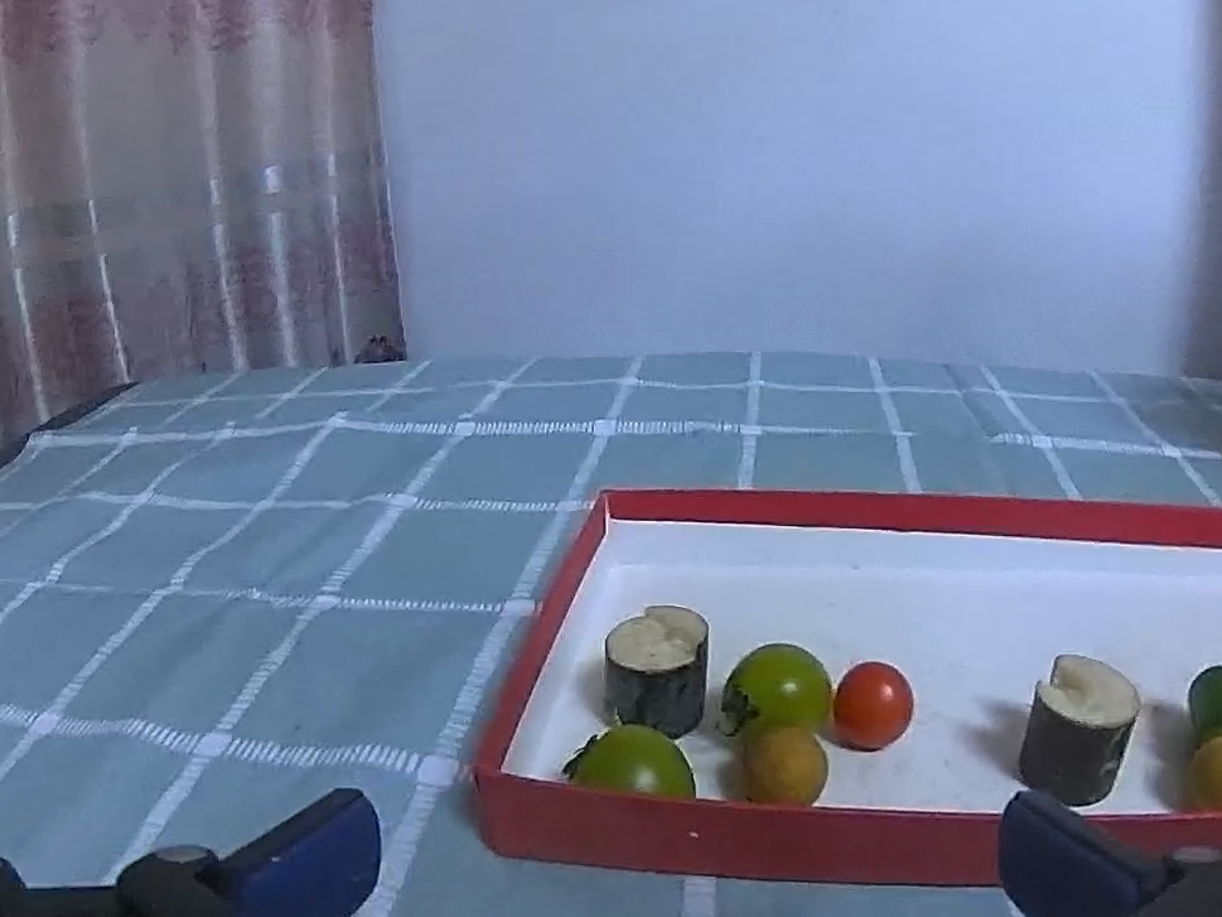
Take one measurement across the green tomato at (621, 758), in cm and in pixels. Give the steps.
Physical size ≈ 3.1 cm
Edge pixels: (578, 753), (688, 766)
Apparent size = √((688 − 578)² + (766 − 753)²) = 111 px
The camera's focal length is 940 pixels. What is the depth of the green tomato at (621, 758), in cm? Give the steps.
Distance from the camera = focal length × physical size / apparent size = 940 × 3.1 / 111 = 26.3 cm
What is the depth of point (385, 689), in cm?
33.7
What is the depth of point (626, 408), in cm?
61.2
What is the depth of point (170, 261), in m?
1.00
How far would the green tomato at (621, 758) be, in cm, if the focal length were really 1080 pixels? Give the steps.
Distance from the camera = focal length × physical size / apparent size = 1080 × 3.1 / 111 = 30.2 cm
